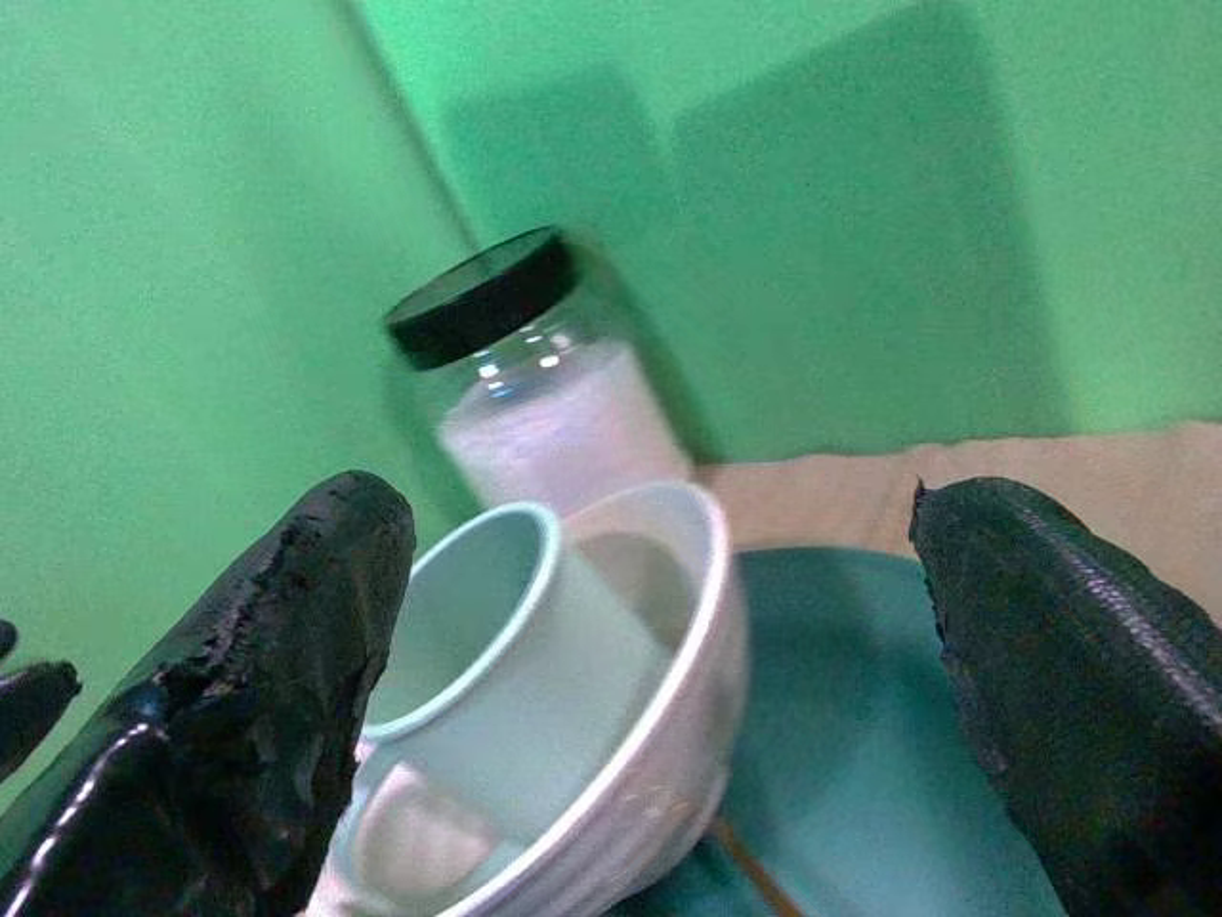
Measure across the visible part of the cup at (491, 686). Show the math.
Physical size ≈ 12.1 cm
Edge pixels: (340, 872), (590, 566)
Size in pixels = sqrt((590 - 340)^2 + (872 - 566)^2) = 395 px
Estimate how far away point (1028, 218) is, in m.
0.271
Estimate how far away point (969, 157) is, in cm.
27.0
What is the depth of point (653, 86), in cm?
32.1
